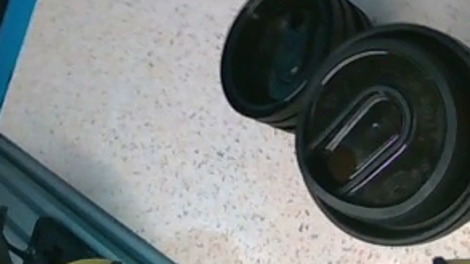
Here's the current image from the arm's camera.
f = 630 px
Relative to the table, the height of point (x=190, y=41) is 0.0 in.
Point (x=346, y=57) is 4.8 in above the table.
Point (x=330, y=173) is 4.7 in above the table.
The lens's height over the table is 13.1 in.
